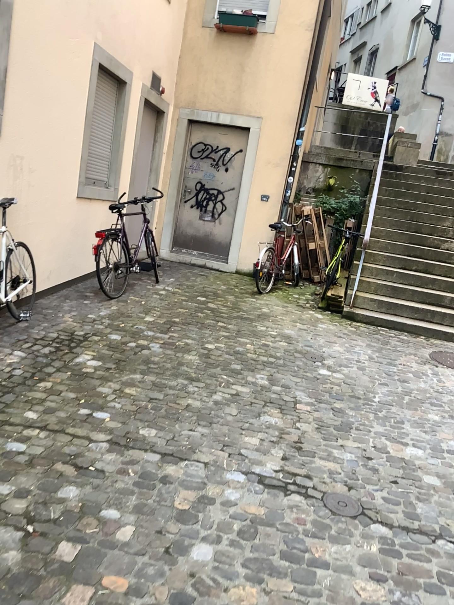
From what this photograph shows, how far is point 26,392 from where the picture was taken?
3176mm

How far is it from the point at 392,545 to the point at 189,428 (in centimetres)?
128

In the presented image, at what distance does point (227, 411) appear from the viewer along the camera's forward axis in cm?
331

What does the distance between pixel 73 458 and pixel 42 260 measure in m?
2.80

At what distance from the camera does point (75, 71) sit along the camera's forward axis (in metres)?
4.77

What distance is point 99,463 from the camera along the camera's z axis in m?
2.55

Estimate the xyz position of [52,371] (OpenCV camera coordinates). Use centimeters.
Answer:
(-122, 53, 353)

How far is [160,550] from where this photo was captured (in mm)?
2033

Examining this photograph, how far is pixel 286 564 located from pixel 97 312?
3385mm

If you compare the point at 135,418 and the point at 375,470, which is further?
the point at 135,418

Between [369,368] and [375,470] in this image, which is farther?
[369,368]

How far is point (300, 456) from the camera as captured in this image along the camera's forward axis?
9.37 feet

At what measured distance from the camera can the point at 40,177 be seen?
4.54m

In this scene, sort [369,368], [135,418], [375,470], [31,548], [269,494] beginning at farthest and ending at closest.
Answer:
[369,368] > [135,418] > [375,470] > [269,494] > [31,548]

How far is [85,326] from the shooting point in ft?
14.8

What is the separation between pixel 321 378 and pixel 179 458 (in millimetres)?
1782

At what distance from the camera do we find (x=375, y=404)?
3.74 m

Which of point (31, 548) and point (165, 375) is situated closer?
point (31, 548)

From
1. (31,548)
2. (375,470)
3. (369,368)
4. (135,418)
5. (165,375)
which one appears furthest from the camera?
(369,368)

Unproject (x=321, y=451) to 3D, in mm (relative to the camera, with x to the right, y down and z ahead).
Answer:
(558, 909, 2945)

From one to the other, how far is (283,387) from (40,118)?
3.07 meters

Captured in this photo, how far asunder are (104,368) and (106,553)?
1.83 meters

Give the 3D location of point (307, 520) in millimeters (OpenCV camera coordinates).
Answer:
(374, 1033, 2322)
